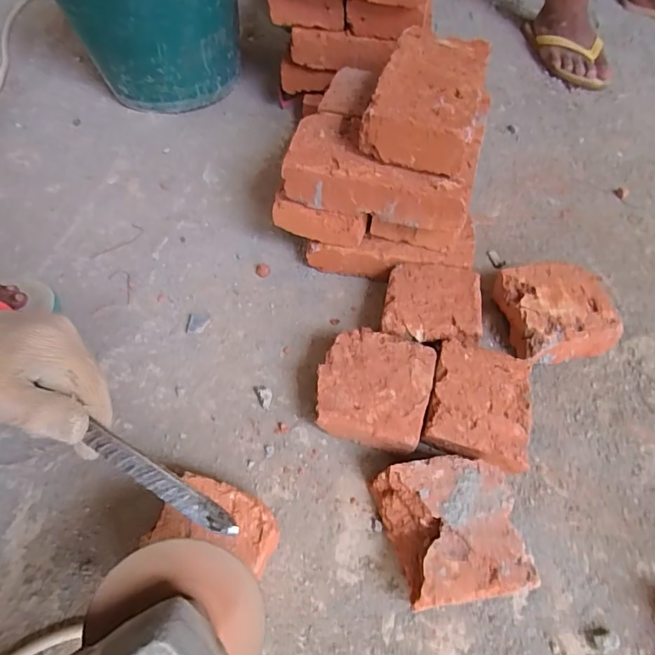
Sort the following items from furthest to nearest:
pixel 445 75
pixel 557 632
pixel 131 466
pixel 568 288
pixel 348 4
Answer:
pixel 348 4 → pixel 568 288 → pixel 445 75 → pixel 557 632 → pixel 131 466

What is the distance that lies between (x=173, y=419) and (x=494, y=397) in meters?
0.308

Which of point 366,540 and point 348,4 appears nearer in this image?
point 366,540

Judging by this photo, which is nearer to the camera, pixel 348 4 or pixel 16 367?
pixel 16 367

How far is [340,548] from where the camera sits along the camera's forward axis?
42.3 cm

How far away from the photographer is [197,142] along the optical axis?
69.9 cm

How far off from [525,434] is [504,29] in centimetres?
80.8

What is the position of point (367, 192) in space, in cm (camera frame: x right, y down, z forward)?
(4.0, -13.4, 45.8)

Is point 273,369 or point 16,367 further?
point 273,369

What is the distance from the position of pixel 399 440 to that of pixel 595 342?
23.3 centimetres

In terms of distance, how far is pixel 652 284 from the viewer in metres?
0.557

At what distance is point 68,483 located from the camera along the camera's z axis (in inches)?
17.37

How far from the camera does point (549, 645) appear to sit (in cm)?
38.4

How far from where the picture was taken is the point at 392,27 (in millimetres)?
566

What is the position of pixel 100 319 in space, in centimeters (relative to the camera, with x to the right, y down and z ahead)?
(-24.8, -1.0, 53.5)

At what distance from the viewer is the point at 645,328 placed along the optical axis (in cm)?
52.4

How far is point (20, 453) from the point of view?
1.487ft

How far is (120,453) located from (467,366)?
0.988 ft

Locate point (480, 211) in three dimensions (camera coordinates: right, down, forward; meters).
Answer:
(0.207, -0.157, 0.623)

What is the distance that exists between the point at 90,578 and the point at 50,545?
0.146 ft

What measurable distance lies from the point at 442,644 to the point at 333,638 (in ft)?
0.280

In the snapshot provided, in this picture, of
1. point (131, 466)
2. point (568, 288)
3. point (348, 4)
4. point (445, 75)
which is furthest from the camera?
point (348, 4)

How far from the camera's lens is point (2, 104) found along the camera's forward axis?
746 mm
